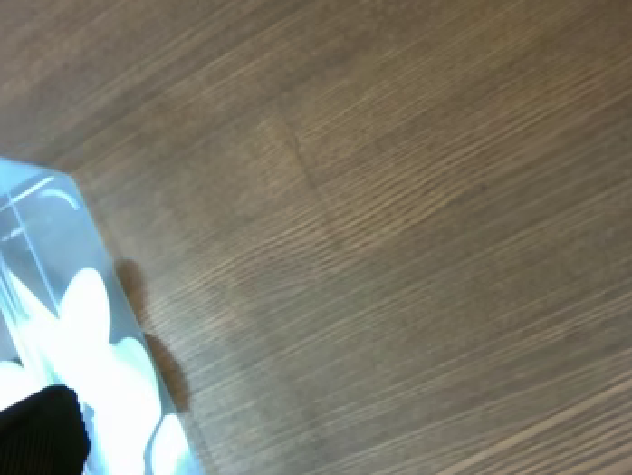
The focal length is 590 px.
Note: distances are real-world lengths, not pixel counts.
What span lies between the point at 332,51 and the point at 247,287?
0.144 meters

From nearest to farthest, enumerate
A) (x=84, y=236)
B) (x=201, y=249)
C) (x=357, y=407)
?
(x=357, y=407)
(x=201, y=249)
(x=84, y=236)

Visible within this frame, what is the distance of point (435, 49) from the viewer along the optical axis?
1.038ft

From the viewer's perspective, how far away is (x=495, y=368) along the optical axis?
0.302m

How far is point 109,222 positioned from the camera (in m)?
0.374

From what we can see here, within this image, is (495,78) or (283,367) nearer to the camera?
(495,78)

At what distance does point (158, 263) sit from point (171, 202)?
0.038m

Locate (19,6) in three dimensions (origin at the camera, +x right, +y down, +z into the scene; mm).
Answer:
(-199, -155, 402)

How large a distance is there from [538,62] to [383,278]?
14.3cm

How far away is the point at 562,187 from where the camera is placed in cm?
29.4

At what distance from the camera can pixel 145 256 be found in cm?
36.5

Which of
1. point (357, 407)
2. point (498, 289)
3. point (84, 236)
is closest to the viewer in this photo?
point (498, 289)

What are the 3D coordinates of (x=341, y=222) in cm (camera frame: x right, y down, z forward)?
(1.5, -0.9, 32.9)

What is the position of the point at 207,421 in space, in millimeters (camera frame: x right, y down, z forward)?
(-61, 105, 349)

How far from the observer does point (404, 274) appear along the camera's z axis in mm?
318

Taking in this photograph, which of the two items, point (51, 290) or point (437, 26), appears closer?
point (437, 26)

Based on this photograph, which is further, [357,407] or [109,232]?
[109,232]

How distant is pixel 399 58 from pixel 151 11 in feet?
0.536

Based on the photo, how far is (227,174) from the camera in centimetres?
35.1

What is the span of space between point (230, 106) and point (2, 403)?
23.3 cm

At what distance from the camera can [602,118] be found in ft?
0.949

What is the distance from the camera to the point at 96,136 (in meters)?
0.379

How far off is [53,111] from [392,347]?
0.263 metres
